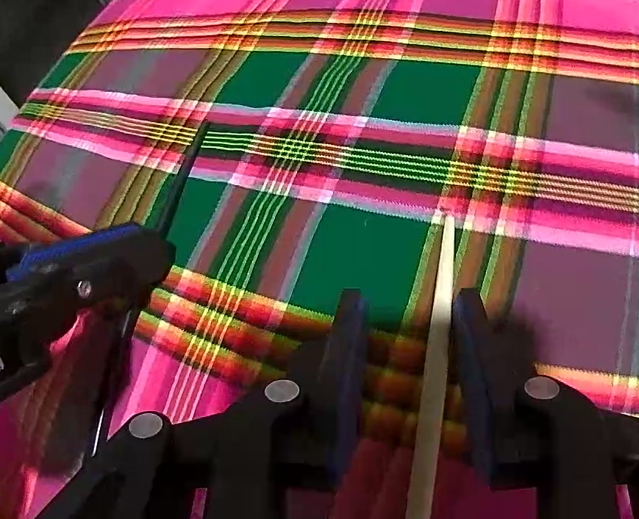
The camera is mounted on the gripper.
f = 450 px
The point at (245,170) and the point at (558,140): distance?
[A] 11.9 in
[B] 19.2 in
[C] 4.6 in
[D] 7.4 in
[C]
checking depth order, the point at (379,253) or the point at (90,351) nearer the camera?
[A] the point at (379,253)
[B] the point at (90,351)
[A]
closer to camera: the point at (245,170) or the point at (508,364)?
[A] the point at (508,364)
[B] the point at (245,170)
[A]
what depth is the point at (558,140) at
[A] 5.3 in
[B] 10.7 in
[A]
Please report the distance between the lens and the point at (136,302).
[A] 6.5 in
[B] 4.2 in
[A]
